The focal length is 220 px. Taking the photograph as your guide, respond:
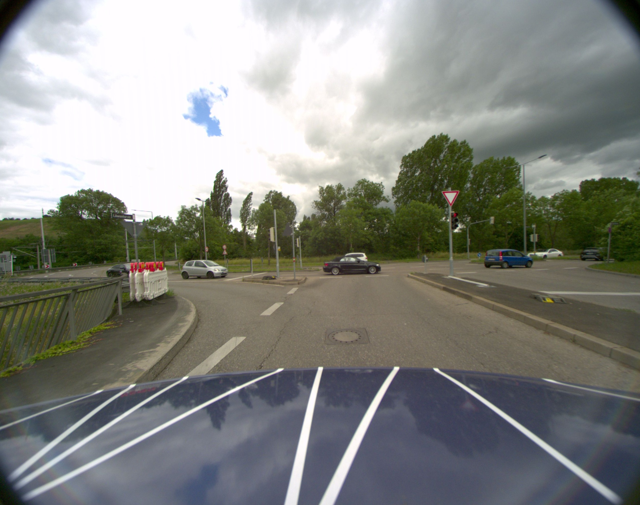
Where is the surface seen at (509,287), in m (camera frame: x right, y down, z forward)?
(6.80, 1.19, 8.11)

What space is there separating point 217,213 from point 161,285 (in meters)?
68.9

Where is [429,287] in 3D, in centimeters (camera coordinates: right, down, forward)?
(451, 136, 935)

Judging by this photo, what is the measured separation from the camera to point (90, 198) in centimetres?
7105

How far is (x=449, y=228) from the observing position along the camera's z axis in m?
78.4

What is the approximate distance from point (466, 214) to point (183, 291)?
65.0 metres

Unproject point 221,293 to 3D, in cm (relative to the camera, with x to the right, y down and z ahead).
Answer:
(-471, 182, 1064)

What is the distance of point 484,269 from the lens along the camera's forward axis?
55.0ft

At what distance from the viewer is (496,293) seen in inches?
277

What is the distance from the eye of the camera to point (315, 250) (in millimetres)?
43069

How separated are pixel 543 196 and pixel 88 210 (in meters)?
121

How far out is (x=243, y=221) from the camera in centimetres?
5611

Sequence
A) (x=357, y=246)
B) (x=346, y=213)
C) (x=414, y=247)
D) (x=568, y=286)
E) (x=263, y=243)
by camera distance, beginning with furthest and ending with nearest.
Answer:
(x=263, y=243), (x=357, y=246), (x=414, y=247), (x=346, y=213), (x=568, y=286)

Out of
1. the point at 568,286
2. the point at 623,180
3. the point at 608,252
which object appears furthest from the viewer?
the point at 623,180

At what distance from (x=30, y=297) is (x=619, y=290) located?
2319 centimetres

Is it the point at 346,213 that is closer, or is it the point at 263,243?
the point at 346,213

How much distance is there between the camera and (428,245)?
4925 cm

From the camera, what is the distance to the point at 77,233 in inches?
2742

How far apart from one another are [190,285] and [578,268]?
2725 cm

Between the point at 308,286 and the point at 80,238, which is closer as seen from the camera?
the point at 308,286

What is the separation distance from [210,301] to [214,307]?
4.55 ft

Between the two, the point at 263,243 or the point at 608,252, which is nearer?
the point at 608,252

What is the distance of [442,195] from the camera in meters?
10.7
